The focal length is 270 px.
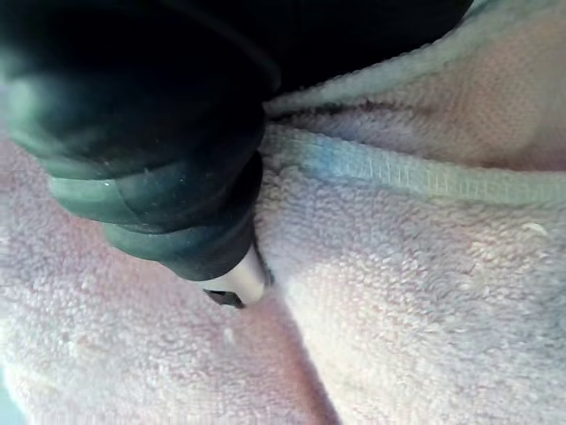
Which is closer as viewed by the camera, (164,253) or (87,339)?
(164,253)

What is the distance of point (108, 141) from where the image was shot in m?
0.05

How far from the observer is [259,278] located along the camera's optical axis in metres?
0.08

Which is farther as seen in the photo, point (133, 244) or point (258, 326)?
point (258, 326)

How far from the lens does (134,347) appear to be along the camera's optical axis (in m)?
0.09

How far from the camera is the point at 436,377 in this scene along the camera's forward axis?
7.0 centimetres

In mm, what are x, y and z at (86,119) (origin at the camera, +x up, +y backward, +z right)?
(18, -47, -34)

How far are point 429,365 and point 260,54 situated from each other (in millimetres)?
86

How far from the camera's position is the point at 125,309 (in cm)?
8.6

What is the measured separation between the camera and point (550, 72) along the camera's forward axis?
0.261 feet

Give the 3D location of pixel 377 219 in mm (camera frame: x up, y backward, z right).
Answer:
(1, -70, 26)

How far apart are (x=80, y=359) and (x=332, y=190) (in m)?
0.09

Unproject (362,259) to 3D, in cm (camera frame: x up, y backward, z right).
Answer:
(-1.0, -7.4, 2.3)

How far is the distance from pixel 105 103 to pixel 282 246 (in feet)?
0.17

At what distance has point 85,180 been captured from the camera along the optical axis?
5.8 centimetres

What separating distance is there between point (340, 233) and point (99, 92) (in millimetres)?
60

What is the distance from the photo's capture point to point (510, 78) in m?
0.08

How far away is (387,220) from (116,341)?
0.295 ft

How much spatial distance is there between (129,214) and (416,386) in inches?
3.31

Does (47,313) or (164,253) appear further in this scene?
(47,313)

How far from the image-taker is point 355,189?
0.07 m
